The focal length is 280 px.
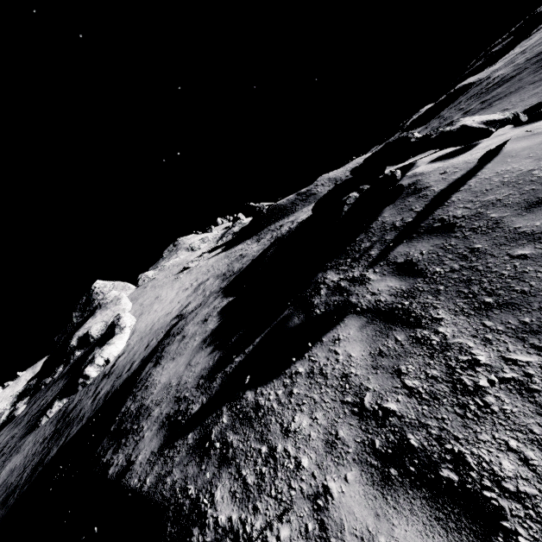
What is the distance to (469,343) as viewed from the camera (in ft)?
10.1

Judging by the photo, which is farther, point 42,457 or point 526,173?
point 42,457

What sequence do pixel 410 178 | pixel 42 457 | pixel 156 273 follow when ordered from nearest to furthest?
pixel 410 178, pixel 42 457, pixel 156 273

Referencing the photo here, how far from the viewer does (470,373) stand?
2778 millimetres

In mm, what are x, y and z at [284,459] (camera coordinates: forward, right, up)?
(2953, 143, -2012)

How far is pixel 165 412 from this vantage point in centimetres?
556

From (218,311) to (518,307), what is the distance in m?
8.70

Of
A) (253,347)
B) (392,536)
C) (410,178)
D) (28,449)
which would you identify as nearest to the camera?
(392,536)

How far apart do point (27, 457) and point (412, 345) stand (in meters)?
22.4

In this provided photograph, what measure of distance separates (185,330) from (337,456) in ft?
30.6

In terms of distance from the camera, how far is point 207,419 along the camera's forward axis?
4.17m

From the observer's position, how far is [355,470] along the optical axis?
2538mm

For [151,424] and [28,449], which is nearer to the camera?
[151,424]

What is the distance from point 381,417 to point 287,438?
3.52ft

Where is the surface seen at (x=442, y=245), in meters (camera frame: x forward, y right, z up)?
(4.61, 2.87, 0.43)

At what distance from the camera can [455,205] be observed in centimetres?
519

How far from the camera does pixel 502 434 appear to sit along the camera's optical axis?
2.24 meters

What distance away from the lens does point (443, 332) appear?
3.34 m

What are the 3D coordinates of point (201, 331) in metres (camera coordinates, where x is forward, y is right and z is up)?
(9.40, -2.36, -2.07)

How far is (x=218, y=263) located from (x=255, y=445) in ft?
108

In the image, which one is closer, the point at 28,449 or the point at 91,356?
the point at 28,449

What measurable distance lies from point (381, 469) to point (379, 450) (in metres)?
0.17

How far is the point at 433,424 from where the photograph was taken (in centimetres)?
255
